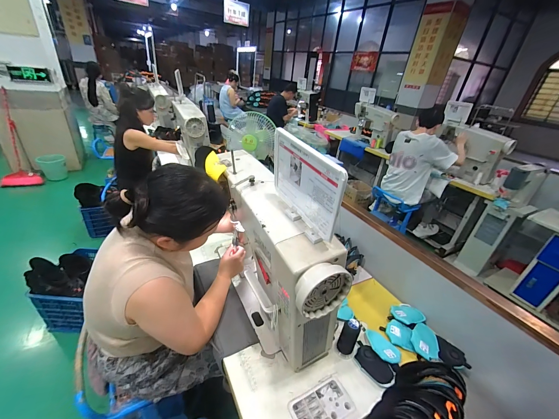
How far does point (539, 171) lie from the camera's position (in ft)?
5.975

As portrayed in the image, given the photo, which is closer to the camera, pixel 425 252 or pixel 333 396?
pixel 333 396

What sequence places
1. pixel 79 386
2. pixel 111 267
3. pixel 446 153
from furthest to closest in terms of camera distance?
1. pixel 446 153
2. pixel 79 386
3. pixel 111 267

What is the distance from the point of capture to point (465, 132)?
218.0 cm

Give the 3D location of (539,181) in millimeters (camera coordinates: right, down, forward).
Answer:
(1894, -205, 1792)

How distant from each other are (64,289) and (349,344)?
1621 millimetres

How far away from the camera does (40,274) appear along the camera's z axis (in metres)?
1.322

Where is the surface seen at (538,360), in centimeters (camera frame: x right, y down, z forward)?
(70.4, 41.2, 67.0)

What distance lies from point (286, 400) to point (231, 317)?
0.282 m

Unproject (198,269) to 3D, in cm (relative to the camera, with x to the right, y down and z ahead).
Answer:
(-32.2, 23.9, 98.2)

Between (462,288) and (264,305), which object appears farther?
(462,288)

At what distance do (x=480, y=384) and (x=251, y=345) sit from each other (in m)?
0.719

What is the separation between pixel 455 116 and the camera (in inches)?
89.24

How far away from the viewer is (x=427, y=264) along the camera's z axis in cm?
89.1

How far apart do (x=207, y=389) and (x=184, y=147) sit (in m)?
1.420

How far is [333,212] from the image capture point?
17.12 inches

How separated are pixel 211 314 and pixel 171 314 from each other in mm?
152

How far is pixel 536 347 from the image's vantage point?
2.164ft

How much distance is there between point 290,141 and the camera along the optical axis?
48.7 cm

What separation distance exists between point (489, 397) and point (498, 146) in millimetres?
1983

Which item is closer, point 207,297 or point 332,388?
point 332,388

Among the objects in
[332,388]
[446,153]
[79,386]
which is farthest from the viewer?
[446,153]

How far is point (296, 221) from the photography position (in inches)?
21.72
